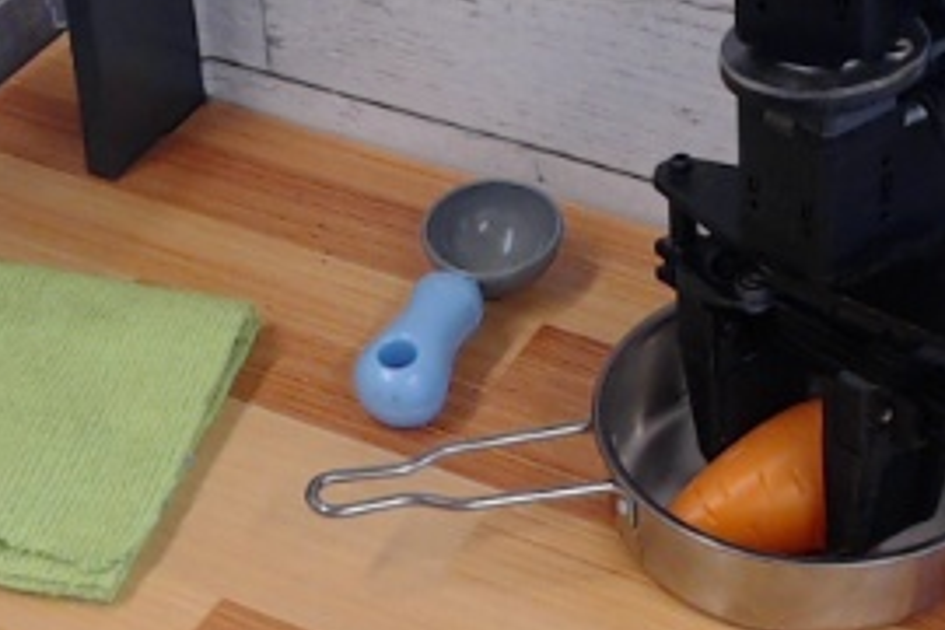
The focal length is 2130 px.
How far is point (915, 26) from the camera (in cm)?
41.8
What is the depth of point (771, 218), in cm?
43.6
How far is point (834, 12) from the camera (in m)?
0.398
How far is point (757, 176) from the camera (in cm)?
43.4
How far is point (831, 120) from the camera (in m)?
0.408
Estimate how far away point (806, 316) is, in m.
0.456
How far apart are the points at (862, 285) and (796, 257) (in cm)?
1.5
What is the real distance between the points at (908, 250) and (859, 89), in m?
0.048
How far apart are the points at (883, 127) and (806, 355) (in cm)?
5.8
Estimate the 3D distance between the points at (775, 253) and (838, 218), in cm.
2.0
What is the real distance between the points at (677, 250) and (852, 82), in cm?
8.6
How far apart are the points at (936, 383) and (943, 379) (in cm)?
0.2
